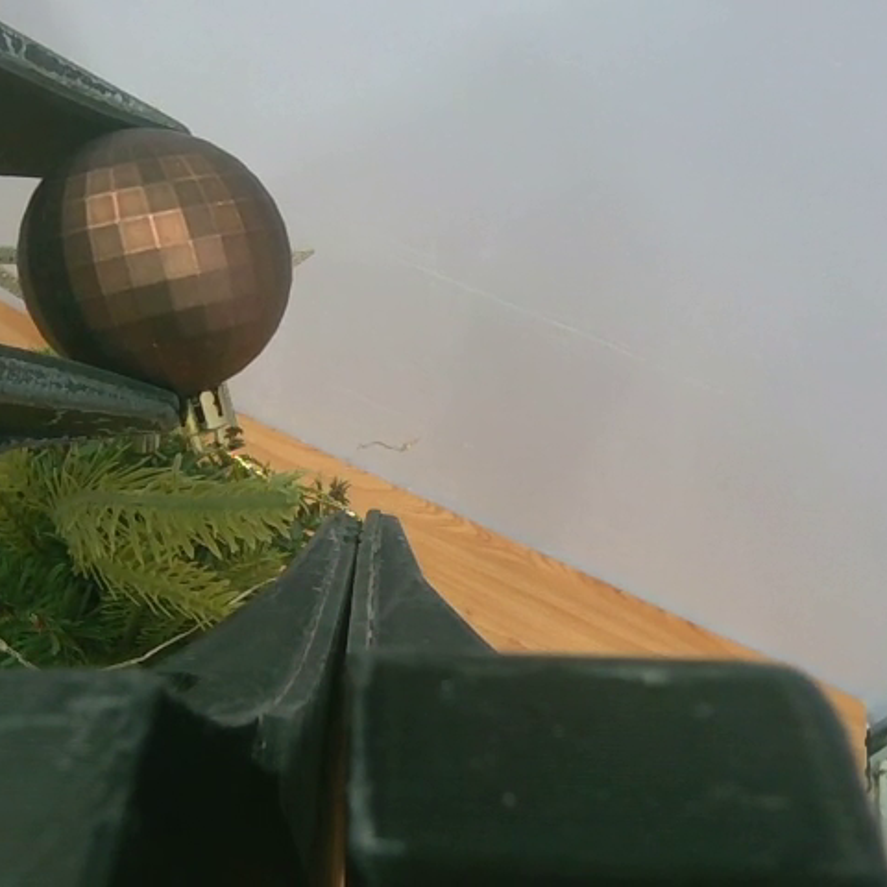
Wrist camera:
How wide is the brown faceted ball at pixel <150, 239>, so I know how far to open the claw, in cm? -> 4.5 centimetres
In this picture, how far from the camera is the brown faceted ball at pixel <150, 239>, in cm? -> 12.5 centimetres
